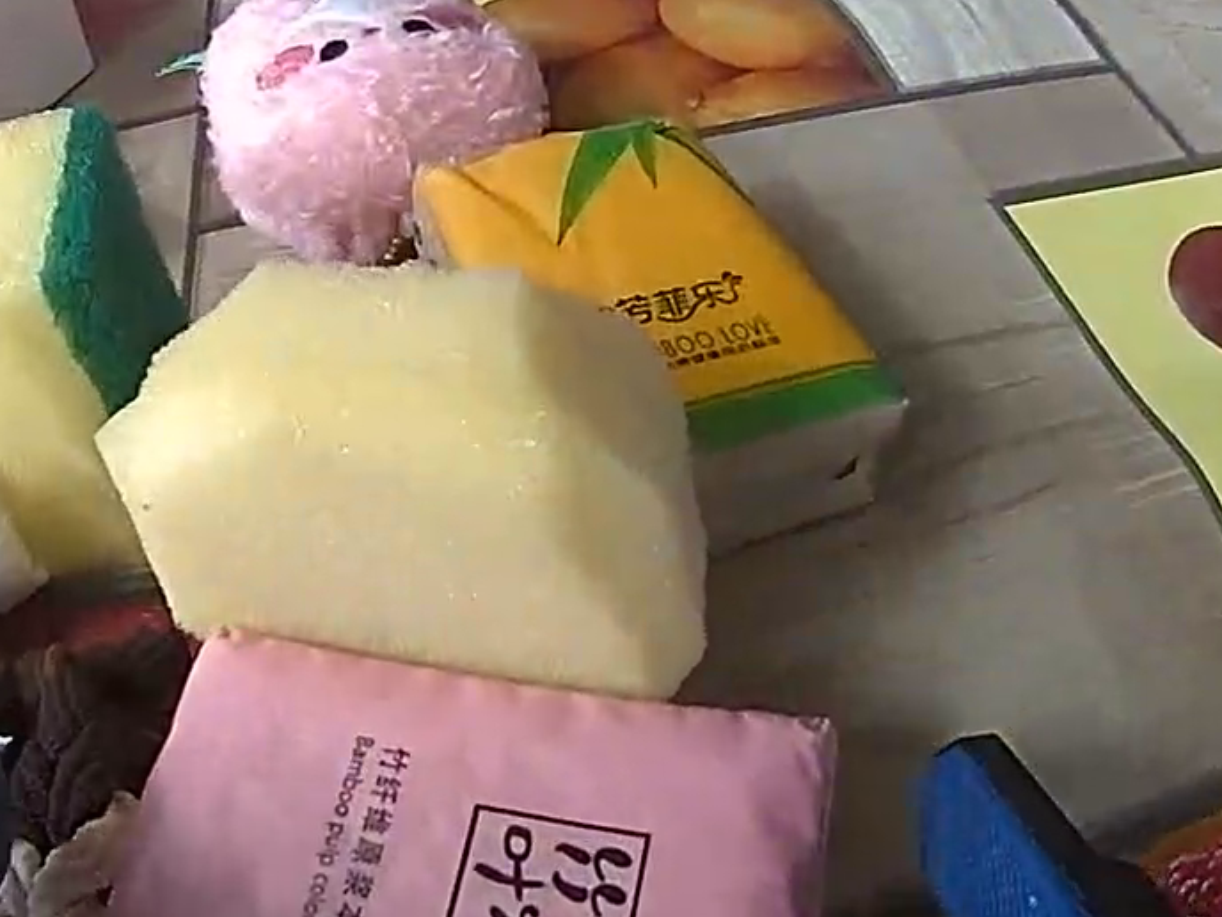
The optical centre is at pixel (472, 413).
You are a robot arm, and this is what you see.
Input: How is the flat pink tissue pack positioned relative to the camera? Give its x, y, z in cm, where the axes are x right, y down, z forward.
Output: (0.1, 4.6, 9.7)
